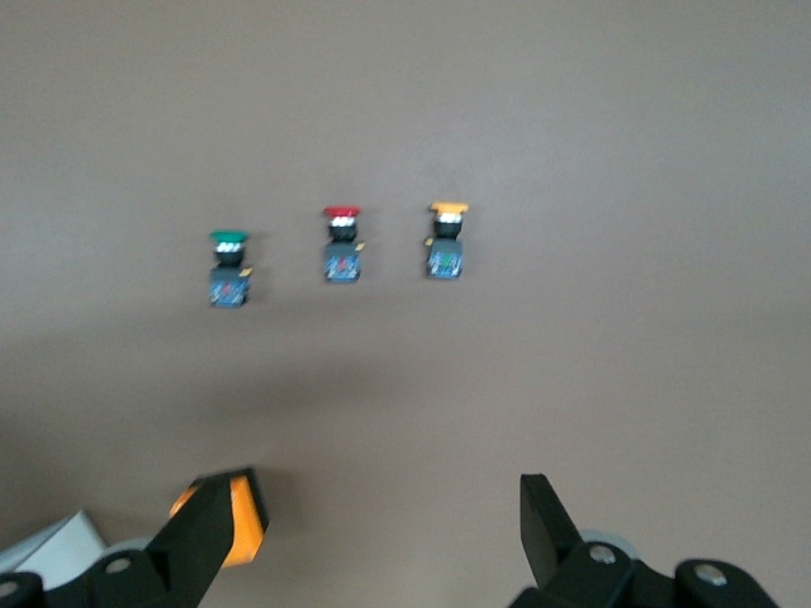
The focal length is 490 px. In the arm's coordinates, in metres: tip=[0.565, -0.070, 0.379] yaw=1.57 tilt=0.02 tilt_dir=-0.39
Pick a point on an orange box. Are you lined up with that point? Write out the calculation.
Orange box: at (246, 528)
Where the gripper would land: (397, 313)
Gap right in the picture ≈ -0.166 m
Gap up in the picture ≈ -0.224 m
Picture right, in the arm's axes = (cos(yaw), sin(yaw)) = (cos(1.57), sin(1.57)) = (0.001, 1.000)
Picture up, in the arm's axes = (-sin(yaw), cos(yaw)) = (-1.000, 0.001)
Move = gap right × picture right + gap up × picture up = -0.166 × (0.001, 1.000) + (-0.224) × (-1.000, 0.001) = (0.224, -0.166) m
New position = tip + move = (0.565, -0.070) + (0.224, -0.166) = (0.789, -0.236) m
Distance to move = √(0.224² + (-0.166)²) = 0.279 m
Lined up (within 0.02 m)? 0.279 ≥ 0.02, so no
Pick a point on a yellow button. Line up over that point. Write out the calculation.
Yellow button: at (444, 242)
Where the gripper would land: (397, 313)
Gap right in the picture ≈ 0.050 m
Gap up in the picture ≈ 0.078 m
Picture right, in the arm's axes = (cos(yaw), sin(yaw)) = (cos(1.57), sin(1.57)) = (0.001, 1.000)
Picture up, in the arm's axes = (-sin(yaw), cos(yaw)) = (-1.000, 0.001)
Move = gap right × picture right + gap up × picture up = 0.050 × (0.001, 1.000) + 0.078 × (-1.000, 0.001) = (-0.078, 0.050) m
New position = tip + move = (0.565, -0.070) + (-0.078, 0.050) = (0.487, -0.020) m
Distance to move = √((-0.078)² + 0.050²) = 0.093 m
Already lined up (within 0.02 m)? 0.093 ≥ 0.02, so no
